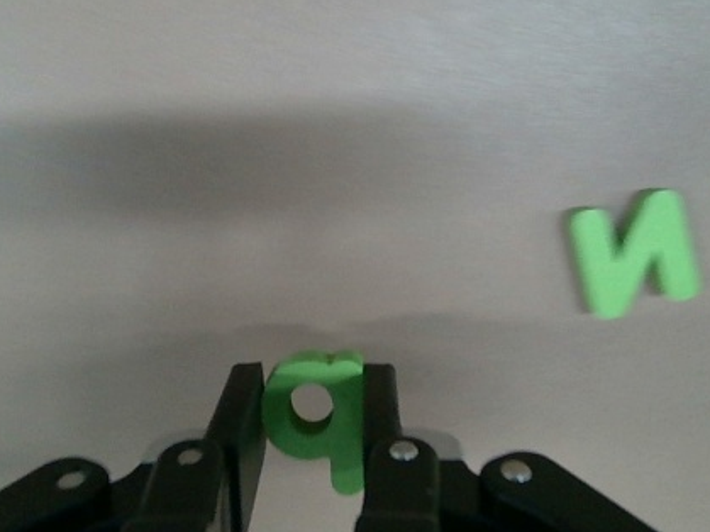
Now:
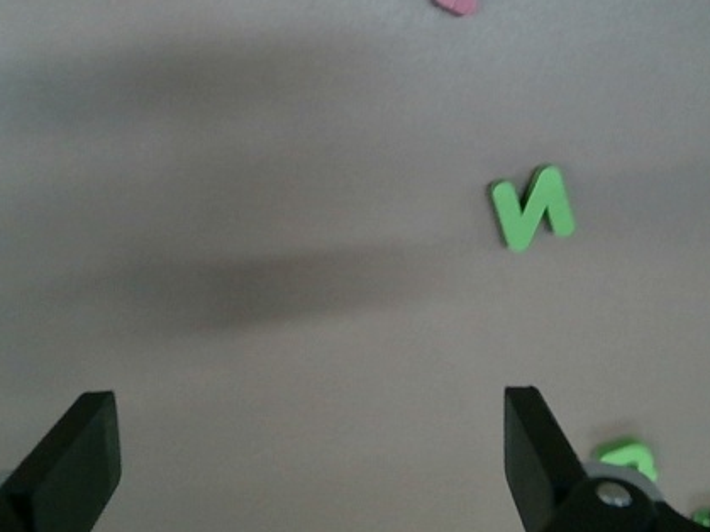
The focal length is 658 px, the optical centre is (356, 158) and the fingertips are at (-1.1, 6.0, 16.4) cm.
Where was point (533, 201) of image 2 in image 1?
[635, 241]
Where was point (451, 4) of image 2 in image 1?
out of view
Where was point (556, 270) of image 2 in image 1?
[665, 352]
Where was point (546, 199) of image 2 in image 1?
[655, 240]
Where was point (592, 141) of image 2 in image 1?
out of view
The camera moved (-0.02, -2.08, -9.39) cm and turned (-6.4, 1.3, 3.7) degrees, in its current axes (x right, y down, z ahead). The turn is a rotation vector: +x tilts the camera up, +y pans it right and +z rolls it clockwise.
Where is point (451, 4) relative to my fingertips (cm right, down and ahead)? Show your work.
In image 1: out of view, so can't triangulate
Depth ≈ 25.9 cm
Right of the camera = (x - centre x) · depth / focal length = (451 - 356) · 25.9 / 658 = 3.7 cm
Down from the camera = (y - centre y) · depth / focal length = (4 - 158) · 25.9 / 658 = -6.1 cm
Offset = (right, down, depth) - fingertips = (3.7, -6.1, 25.9) - (-1.1, 6.0, 16.4) = (4.8, -12.1, 9.5) cm
Between the fingers? no
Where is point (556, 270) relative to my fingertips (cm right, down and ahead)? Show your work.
In image 1: (665, 352)
Lens distortion: small
Corrected for the turn = (665, 352) rotated by (6.4, -1.3, -3.7) degrees = (649, 254)
Parallax in x = 649 - 556 = 93 px
Pixels from centre = 649 - 356 = 293 px
Depth = (focal length · move right - pixels from centre · move ahead) / parallax = (658 · (-0.02) - 293 · (-9.39)) / 93 = (-13.16 - (-2751.27)) / 93 = 2738.11 / 93 = 29.4 cm
Right of the camera = (x - centre x) · depth / focal length = (556 - 356) · 29.4 / 658 = 8.9 cm
Down from the camera = (y - centre y) · depth / focal length = (270 - 158) · 29.4 / 658 = 5.0 cm
Offset = (right, down, depth) - fingertips = (8.9, 5.0, 29.4) - (-1.1, 6.0, 16.4) = (10.0, -1.0, 13.0) cm
Between the fingers? no
